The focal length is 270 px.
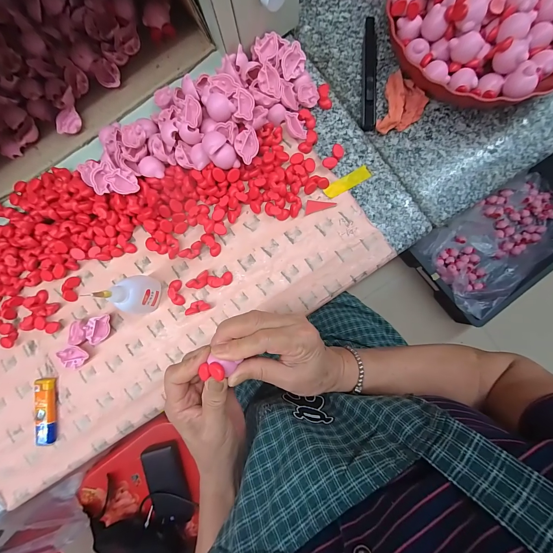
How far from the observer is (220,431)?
0.825 ft

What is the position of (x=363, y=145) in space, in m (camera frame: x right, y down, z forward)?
(0.111, -0.167, 0.346)

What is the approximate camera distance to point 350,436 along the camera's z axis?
0.24 m

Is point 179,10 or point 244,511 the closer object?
point 244,511

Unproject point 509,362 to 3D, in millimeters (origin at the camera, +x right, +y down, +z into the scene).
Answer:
(248, 91, 288)

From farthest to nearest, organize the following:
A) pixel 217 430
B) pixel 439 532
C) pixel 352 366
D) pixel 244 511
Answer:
pixel 352 366, pixel 217 430, pixel 244 511, pixel 439 532

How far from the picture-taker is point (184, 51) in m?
0.35

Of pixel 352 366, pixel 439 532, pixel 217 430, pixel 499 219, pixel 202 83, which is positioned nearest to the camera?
pixel 439 532

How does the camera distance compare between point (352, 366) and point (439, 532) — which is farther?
point (352, 366)

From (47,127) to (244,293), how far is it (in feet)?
1.11

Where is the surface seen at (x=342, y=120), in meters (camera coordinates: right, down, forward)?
(0.086, -0.201, 0.351)

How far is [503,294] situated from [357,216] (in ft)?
2.97

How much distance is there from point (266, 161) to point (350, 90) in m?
0.16

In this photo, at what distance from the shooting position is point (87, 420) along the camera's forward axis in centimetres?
34.6

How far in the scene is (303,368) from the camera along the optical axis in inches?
10.13

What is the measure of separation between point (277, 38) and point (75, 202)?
320mm

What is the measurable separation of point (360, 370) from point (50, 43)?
0.55 m

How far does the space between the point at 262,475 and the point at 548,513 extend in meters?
0.19

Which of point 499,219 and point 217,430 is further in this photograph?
point 499,219

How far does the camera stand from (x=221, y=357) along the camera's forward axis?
240 millimetres

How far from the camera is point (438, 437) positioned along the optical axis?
0.19 m

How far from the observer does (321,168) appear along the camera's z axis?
1.135 ft

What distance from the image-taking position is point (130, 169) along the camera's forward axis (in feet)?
1.05
